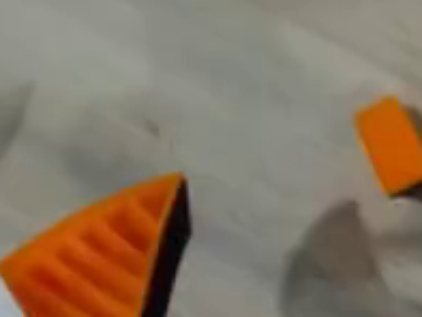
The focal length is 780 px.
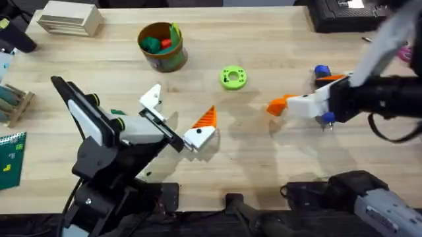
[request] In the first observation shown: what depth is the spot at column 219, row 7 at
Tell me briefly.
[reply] Close to 0.378 metres.
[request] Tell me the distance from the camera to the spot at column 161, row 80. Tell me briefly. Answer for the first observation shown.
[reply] Roughly 0.384 metres.
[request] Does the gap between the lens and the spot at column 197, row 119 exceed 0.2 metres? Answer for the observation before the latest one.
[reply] Yes
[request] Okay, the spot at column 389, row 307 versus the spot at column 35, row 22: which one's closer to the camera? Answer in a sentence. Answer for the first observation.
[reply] The spot at column 389, row 307 is closer.
